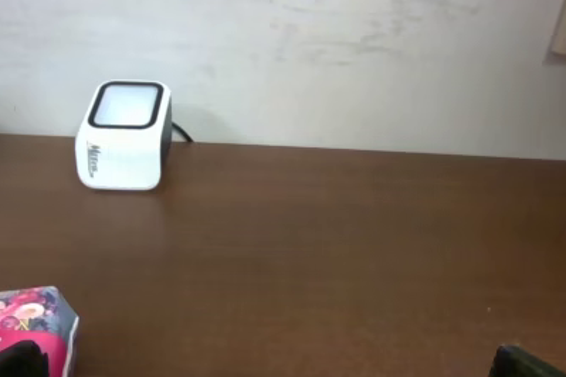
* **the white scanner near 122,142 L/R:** left
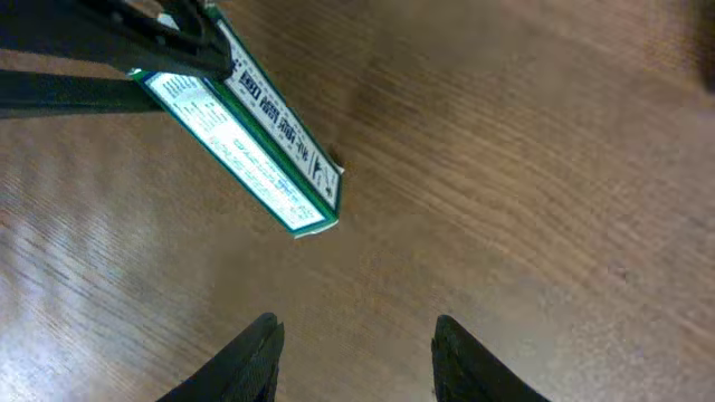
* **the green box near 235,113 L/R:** left
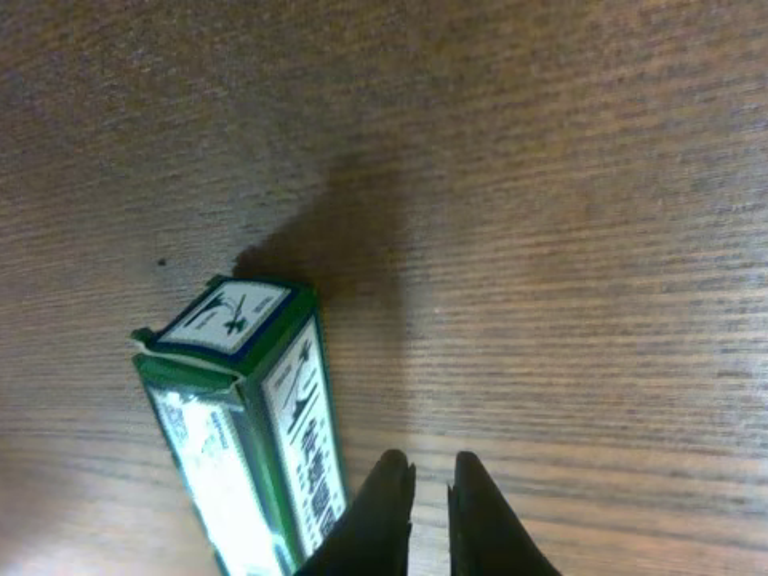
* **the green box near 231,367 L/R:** left
